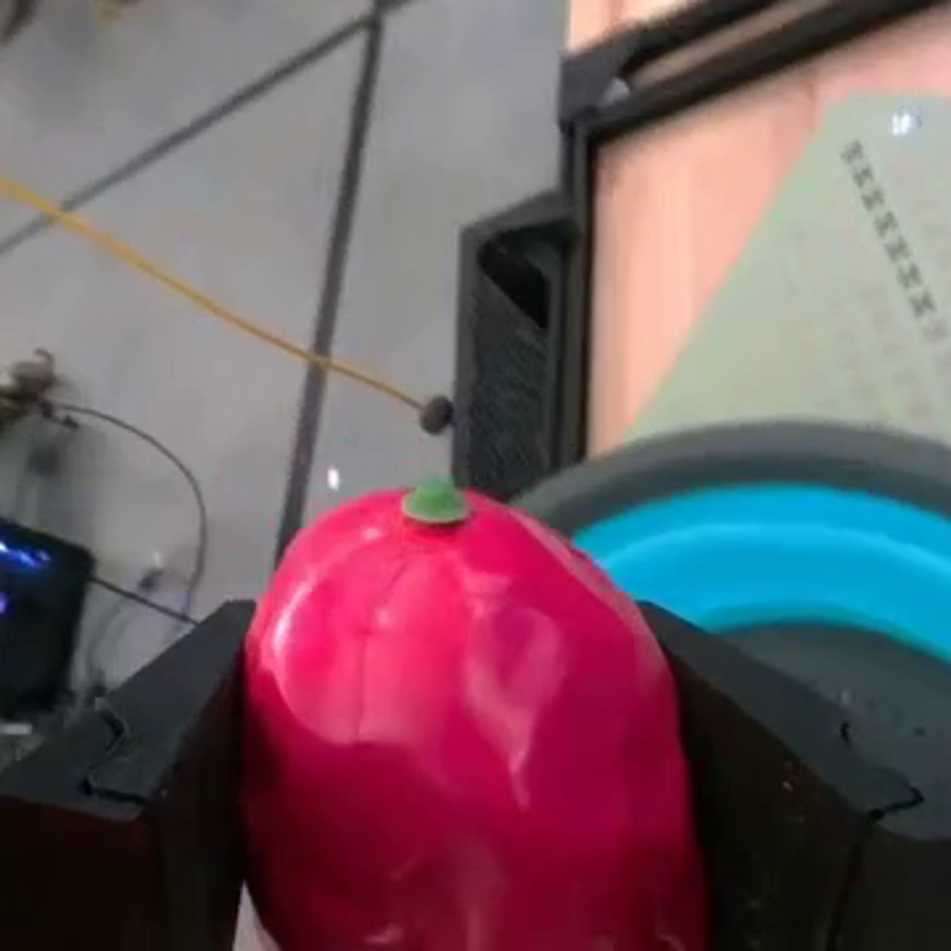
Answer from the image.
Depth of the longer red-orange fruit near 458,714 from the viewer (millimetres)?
76 millimeters
